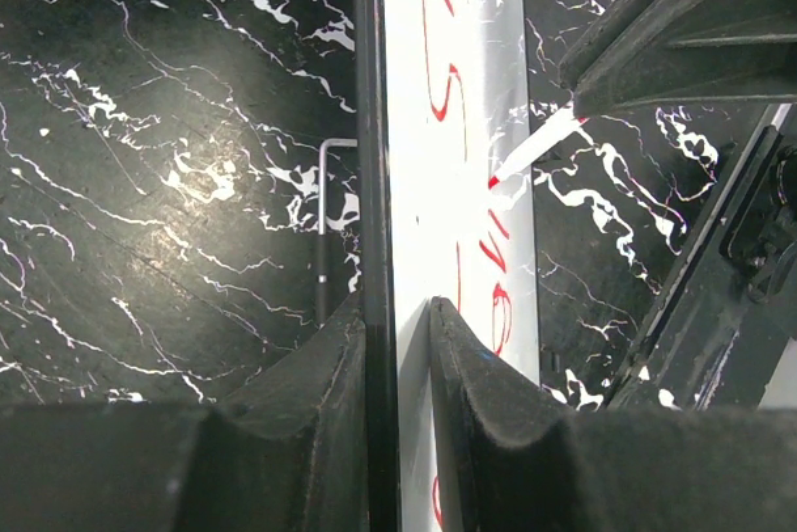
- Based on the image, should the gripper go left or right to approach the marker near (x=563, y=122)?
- Right.
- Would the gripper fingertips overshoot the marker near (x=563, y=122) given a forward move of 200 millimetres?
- Yep.
